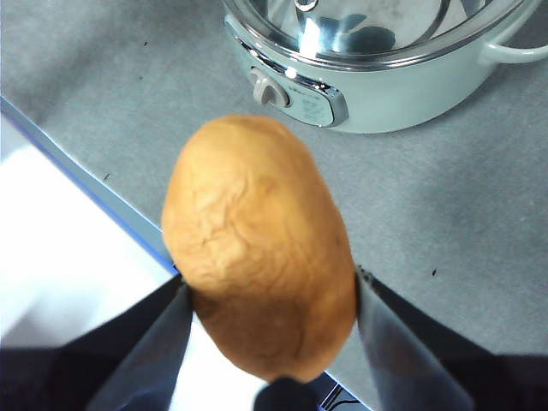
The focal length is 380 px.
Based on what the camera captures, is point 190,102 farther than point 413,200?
Yes

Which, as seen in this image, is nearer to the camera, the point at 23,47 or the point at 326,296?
the point at 326,296

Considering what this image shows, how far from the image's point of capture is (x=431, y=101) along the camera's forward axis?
0.987 ft

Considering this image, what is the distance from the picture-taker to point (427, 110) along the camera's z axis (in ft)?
1.030

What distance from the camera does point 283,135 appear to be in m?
0.114

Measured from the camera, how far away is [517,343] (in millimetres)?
324

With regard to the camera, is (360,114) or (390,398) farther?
(360,114)

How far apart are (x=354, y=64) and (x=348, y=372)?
26.1 centimetres

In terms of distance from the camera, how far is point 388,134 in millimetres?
373

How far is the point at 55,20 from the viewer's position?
1.557ft

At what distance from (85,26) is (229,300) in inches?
19.00

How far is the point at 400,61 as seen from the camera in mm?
243

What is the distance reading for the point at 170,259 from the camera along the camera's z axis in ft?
1.321

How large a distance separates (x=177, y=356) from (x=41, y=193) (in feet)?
1.378

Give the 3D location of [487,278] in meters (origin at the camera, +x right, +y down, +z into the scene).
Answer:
(0.179, 0.065, 0.336)

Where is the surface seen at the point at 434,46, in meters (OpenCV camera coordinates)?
(0.095, -0.098, 0.240)

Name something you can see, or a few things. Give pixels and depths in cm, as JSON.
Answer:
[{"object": "potato", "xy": [261, 244], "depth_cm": 10.3}]

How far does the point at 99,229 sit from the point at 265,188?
1.242 feet
